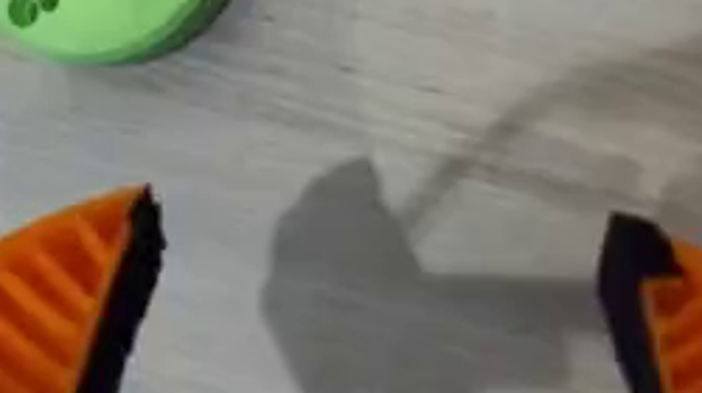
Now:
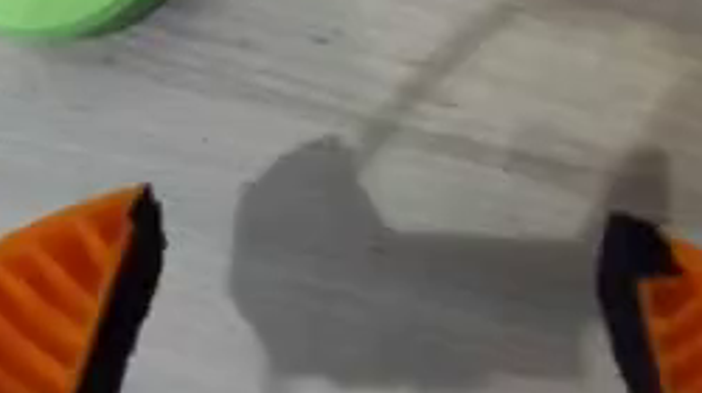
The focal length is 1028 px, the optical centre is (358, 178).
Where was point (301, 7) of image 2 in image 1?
[330, 38]
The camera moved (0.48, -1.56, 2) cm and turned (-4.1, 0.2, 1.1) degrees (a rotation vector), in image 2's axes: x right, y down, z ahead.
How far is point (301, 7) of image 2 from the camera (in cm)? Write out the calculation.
Same point in image 1: (330, 38)
Lens distortion: small
With the camera's turn undone = (330, 38) rotated by (4.1, -0.2, -1.1) degrees = (323, -37)
Disparity in y = -37 - 7 = -44 px
Pixels from centre = -37 - 178 = -215 px
Depth = (focal length * move down - pixels from centre * move ahead) / disparity = (1028 * (-1.56) - (-215) * 2) / (-44) = (-1603.68 - (-430)) / (-44) = -1173.68 / (-44) = 26.7 cm
